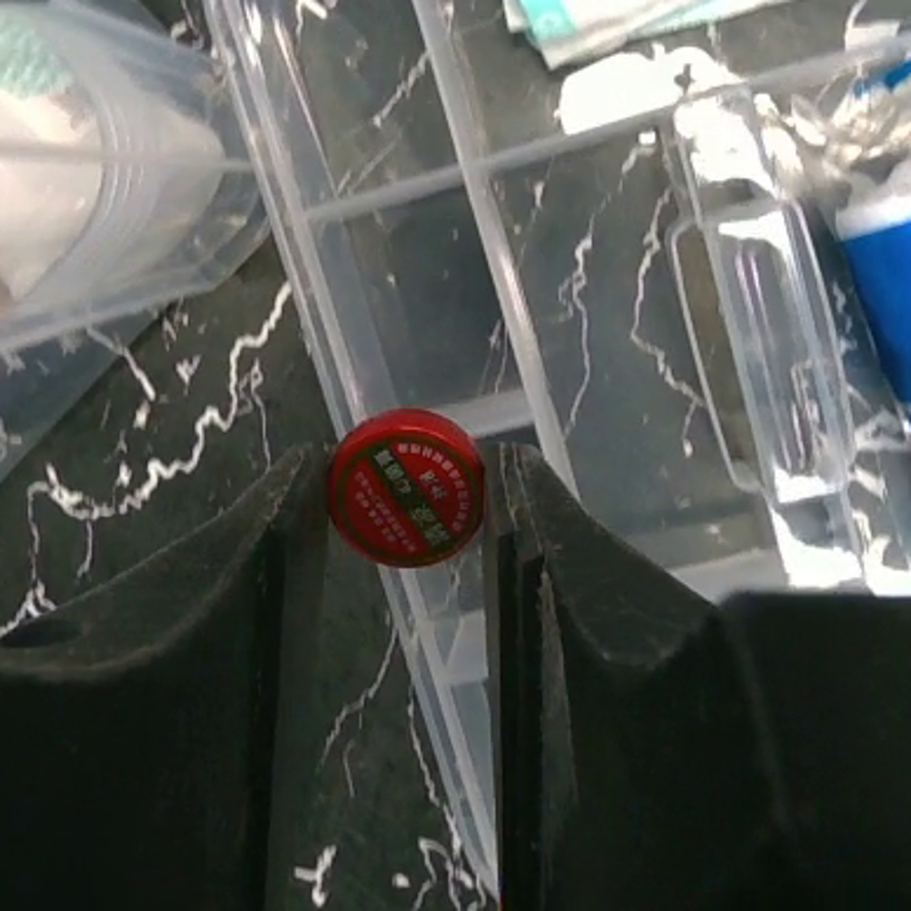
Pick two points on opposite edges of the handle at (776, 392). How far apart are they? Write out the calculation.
Physical size: about 5.5 cm
Opposite edges: (730, 207), (803, 498)
Apparent size = sqrt((803 - 730)^2 + (498 - 207)^2) = 300 px
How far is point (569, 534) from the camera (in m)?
0.101
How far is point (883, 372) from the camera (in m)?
0.178
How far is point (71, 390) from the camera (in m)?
0.201
